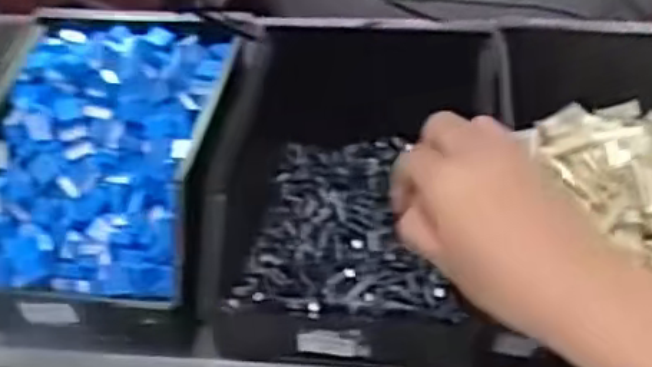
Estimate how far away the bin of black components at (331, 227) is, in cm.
53.0
